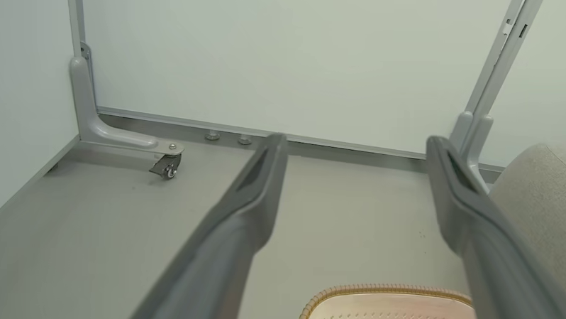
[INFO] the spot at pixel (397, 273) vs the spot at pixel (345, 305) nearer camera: spot at pixel (345, 305)
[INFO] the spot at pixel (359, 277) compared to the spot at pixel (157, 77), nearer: spot at pixel (359, 277)
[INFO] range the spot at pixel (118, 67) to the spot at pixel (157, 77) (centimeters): 9
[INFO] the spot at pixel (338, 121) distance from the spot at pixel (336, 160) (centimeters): 14
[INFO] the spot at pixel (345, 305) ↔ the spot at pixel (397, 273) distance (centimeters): 25
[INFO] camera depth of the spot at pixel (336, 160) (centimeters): 102
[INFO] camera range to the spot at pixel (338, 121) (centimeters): 92
